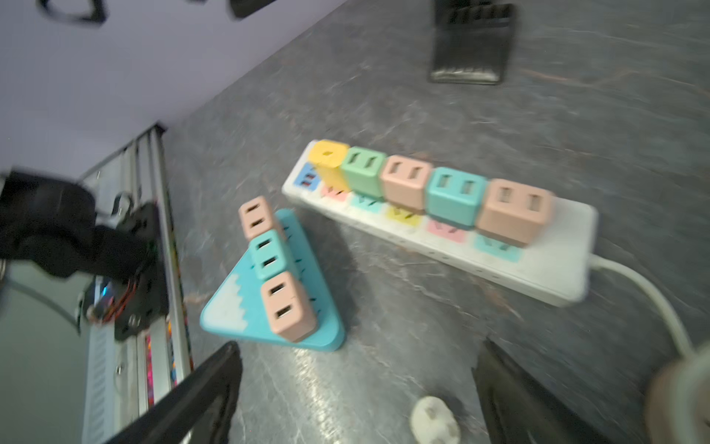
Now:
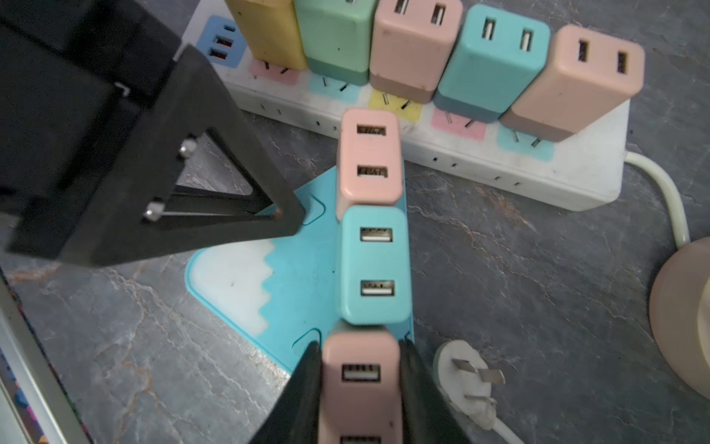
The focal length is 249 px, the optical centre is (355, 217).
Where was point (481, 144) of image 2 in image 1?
[461, 245]
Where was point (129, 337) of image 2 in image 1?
hidden
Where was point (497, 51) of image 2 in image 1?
[447, 194]
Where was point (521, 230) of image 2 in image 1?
[506, 317]
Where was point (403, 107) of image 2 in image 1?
[407, 217]
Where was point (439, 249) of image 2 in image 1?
[434, 322]
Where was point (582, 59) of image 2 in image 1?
[503, 200]
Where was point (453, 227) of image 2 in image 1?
[446, 306]
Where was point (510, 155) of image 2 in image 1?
[483, 255]
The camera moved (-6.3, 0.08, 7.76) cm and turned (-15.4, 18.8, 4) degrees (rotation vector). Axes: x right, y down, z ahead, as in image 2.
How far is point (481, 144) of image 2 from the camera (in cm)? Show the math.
In image 1: (461, 245)
Lens distortion: small
Corrected for the turn = (461, 245) rotated by (15.4, -18.8, -4) degrees = (373, 173)
Shift in x = 373 − 481 = -108 px
Pixels from centre = 373 − 355 = 18 px
Depth = (focal length × move right − pixels from centre × move ahead) / shift = (249 × (-6.3) − 18 × 7.76) / (-108) = (-1568.7 − 139.68) / (-108) = -1708.38 / (-108) = 15.8 cm
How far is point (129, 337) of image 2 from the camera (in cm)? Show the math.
In image 1: hidden, so can't triangulate
Depth by eye ≈ 16.5 cm
